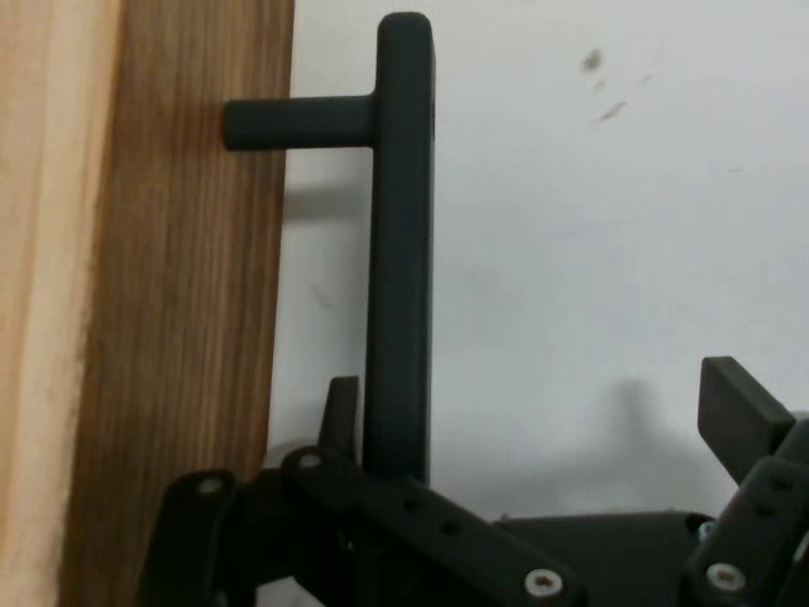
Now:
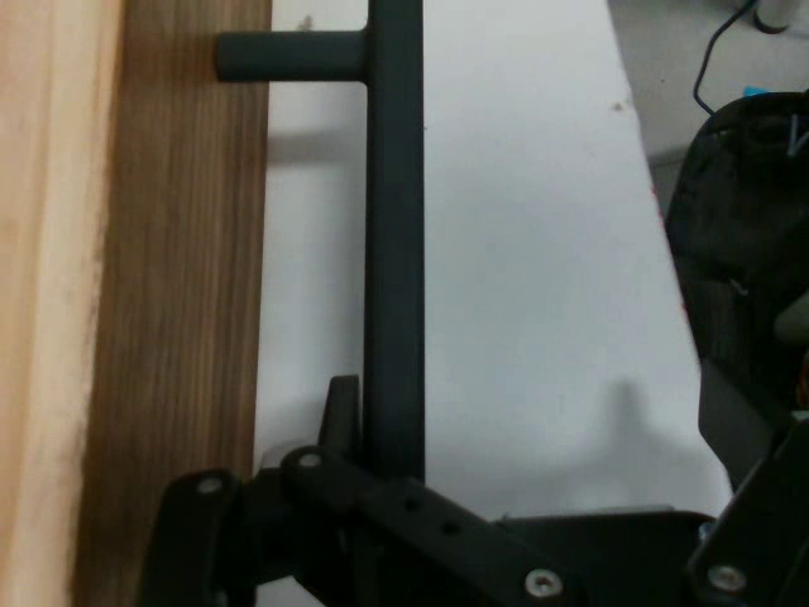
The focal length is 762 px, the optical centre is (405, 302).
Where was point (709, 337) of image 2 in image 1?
out of view
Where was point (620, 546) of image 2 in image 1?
on the gripper
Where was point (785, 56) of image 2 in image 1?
out of view
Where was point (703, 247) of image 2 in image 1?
out of view
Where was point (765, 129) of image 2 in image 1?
out of view
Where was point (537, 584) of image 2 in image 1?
on the gripper
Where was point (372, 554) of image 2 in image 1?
on the gripper
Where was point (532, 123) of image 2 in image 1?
out of view
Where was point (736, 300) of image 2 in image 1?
out of view
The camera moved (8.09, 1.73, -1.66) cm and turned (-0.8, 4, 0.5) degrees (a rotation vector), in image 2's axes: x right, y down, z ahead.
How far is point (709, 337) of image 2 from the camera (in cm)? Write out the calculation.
Same point in image 1: out of view, so can't triangulate
Estimated depth ~ 59.4 cm
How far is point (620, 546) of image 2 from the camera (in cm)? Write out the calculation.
Same point in image 1: it moves with the camera, so can't triangulate
Estimated depth ~ 11.1 cm
